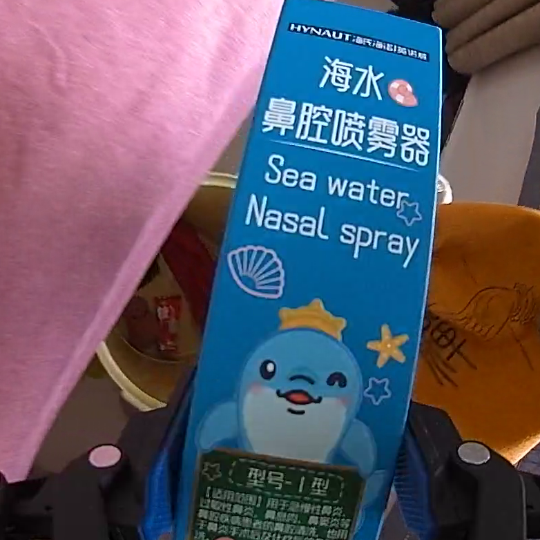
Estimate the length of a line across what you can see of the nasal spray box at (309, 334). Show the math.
True span ≈ 4.6 cm
Opposite edges: (209, 314), (417, 357)
Span in pixels = √((417 - 209)² + (357 - 314)²) = 212 px
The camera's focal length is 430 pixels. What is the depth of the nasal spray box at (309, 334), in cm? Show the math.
Depth = focal length · true span / span in pixels = 430 · 4.6 / 212 = 9.3 cm
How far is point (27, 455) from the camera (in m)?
0.212
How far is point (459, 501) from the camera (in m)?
0.065
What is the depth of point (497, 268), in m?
0.159
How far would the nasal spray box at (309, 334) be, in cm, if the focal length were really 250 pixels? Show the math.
Depth = focal length · true span / span in pixels = 250 · 4.6 / 212 = 5.4 cm
